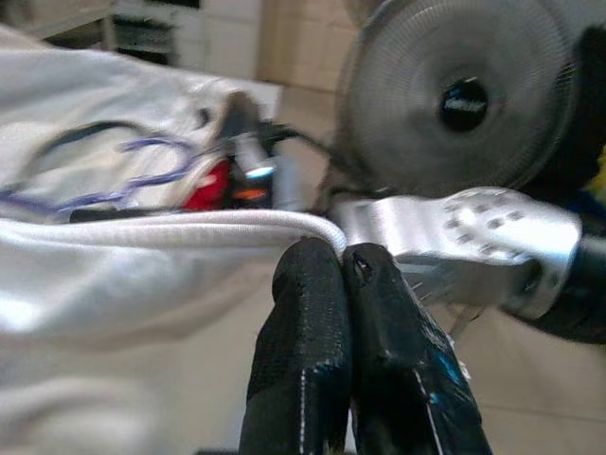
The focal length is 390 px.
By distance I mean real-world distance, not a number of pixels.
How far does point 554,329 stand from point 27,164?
15.00 inches

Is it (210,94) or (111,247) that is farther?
(210,94)

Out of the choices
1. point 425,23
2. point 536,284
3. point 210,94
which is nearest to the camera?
point 536,284

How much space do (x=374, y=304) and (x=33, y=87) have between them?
38.9 centimetres

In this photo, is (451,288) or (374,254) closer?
(374,254)

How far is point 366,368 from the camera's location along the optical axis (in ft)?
0.199

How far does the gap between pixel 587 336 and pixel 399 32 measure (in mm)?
546

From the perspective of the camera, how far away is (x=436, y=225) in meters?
0.209

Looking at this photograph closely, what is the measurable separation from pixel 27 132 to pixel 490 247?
361 mm

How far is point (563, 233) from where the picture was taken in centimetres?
19.6

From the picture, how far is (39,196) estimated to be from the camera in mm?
291

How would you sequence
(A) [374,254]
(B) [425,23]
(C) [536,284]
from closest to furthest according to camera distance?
(A) [374,254] → (C) [536,284] → (B) [425,23]

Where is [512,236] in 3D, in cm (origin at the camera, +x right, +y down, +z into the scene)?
(10.7, 0.5, 19.8)

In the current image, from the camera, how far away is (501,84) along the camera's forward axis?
60.8cm

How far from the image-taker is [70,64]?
0.353m

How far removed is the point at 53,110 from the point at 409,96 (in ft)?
1.718

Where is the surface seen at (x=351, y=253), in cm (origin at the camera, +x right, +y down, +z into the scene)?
(1.0, 0.6, 8.6)

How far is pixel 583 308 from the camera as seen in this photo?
198 millimetres

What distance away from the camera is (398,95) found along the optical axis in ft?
2.173

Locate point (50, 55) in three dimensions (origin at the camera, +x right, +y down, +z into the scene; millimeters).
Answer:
(-229, -154, 345)

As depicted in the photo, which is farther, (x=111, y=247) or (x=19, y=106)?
(x=19, y=106)

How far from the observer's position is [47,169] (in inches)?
12.13

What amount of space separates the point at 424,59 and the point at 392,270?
62.9 cm
